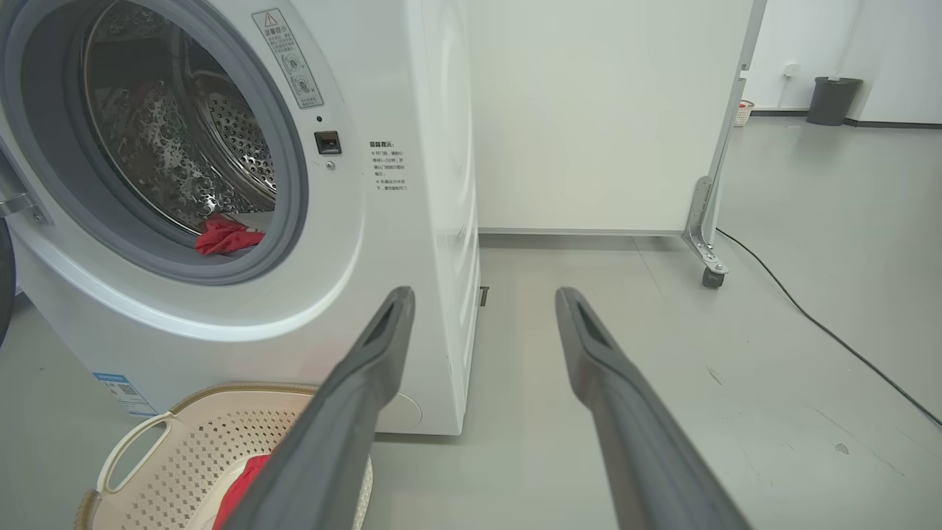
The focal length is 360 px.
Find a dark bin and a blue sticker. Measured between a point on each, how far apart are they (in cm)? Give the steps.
Dark bin: at (835, 93), depth ≈ 252.2 cm
Blue sticker: at (115, 381), depth ≈ 54.0 cm
Difference in the image plane ≈ 368.6 cm
Depth difference = 252.2 - 54.0 = 198.2 cm
Distance = √(difference in the image plane² + depth difference²) = √(368.6² + 198.2²) = 418.5 cm
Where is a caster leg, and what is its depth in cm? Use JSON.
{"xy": [711, 278], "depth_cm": 86.8}
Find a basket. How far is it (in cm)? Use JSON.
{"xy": [230, 422], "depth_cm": 52.0}
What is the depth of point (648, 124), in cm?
84.2
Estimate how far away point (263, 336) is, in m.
0.45
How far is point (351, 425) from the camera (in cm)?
6.7
